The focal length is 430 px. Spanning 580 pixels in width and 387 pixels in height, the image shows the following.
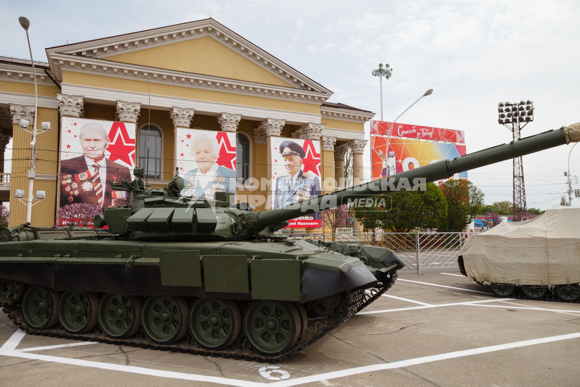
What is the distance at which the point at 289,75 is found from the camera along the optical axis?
3073 centimetres

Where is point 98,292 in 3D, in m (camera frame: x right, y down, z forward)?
(-3.25, 1.68, 7.29)

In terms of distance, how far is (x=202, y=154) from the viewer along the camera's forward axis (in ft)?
83.8

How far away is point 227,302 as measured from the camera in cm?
632

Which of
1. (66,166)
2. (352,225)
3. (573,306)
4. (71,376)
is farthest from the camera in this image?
(352,225)

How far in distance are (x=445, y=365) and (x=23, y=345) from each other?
257 inches

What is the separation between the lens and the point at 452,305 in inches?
395

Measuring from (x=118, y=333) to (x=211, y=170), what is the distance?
1884cm

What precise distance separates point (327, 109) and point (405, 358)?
97.1 feet

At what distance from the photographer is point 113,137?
23.7m

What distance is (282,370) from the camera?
557 cm

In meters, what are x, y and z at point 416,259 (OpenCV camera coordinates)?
(5.11, 2.64, 17.02)

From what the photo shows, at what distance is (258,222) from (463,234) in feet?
55.6

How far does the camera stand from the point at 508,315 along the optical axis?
8884 mm

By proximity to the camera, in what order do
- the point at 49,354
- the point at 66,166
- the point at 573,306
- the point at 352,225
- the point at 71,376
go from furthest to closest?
the point at 352,225
the point at 66,166
the point at 573,306
the point at 49,354
the point at 71,376

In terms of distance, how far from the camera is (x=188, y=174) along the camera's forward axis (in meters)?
25.0

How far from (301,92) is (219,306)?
1022 inches

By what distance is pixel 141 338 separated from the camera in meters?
7.02

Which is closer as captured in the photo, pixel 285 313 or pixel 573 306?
pixel 285 313

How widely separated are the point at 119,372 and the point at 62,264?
275 centimetres

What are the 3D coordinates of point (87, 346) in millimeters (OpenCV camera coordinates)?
(-3260, 2466, 6919)

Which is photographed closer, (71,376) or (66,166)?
(71,376)

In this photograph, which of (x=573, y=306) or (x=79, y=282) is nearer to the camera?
(x=79, y=282)
